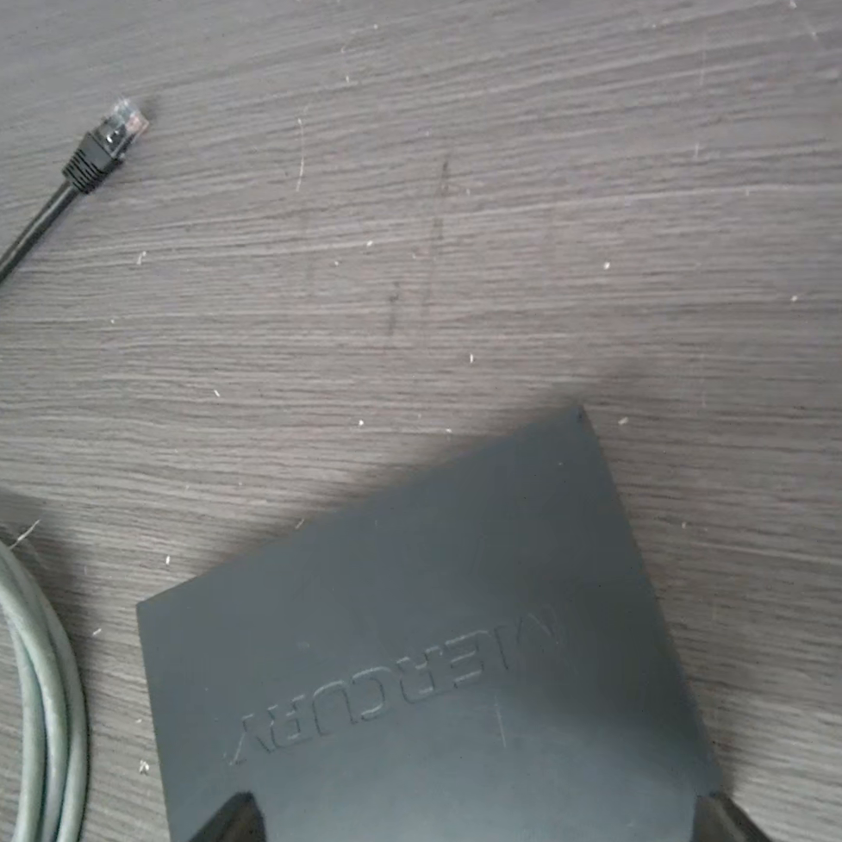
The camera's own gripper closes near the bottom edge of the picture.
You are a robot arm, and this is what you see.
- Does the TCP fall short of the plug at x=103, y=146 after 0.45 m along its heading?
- no
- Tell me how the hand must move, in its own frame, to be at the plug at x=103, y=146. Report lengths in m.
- left: 0.160 m, then up: 0.099 m, then forward: 0.228 m
